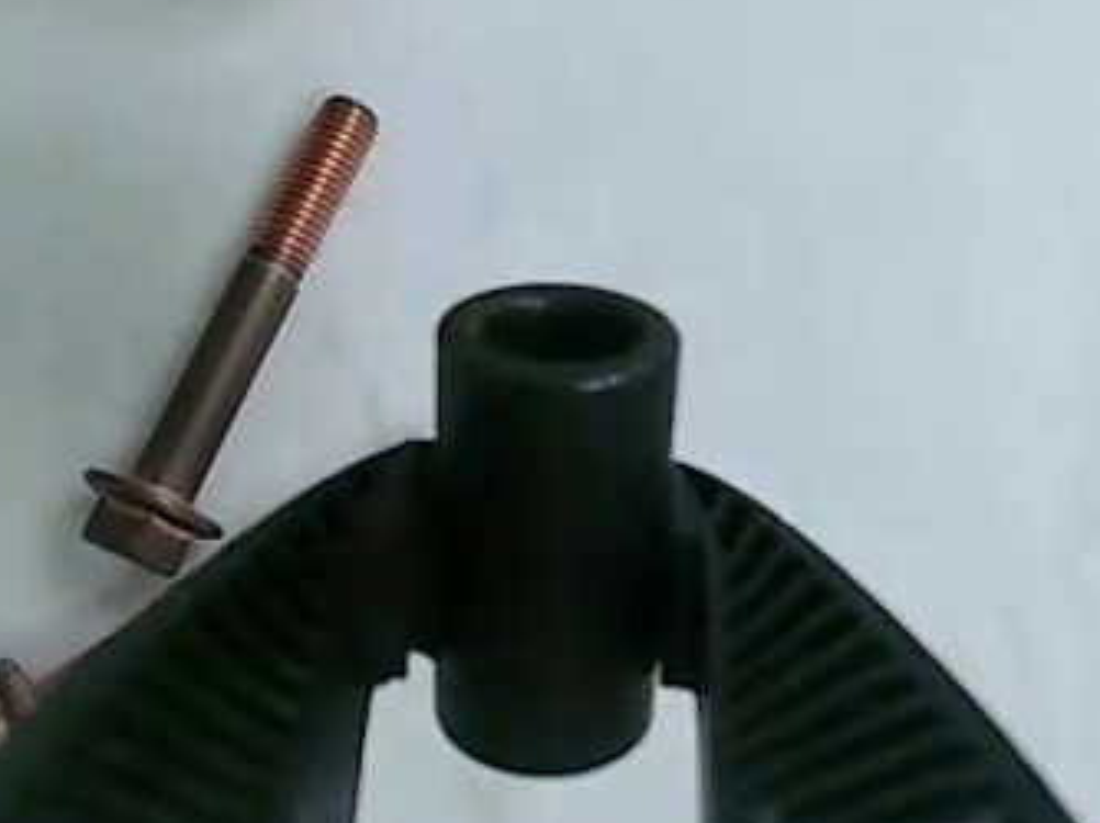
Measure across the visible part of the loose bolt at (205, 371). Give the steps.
True span ≈ 6.7 cm
Edge pixels: (132, 557), (296, 144)
Span in the image = sqrt((296 - 132)^2 + (557 - 144)^2) = 444 px
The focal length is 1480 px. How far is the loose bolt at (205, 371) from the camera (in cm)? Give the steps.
Distance from the camera = focal length * true span / span in the image = 1480 * 6.7 / 444 = 22.3 cm
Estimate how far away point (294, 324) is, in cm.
22.5
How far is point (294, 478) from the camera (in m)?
0.220
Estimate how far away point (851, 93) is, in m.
0.241
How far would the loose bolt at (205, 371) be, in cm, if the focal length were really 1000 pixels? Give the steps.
Distance from the camera = focal length * true span / span in the image = 1000 * 6.7 / 444 = 15.1 cm
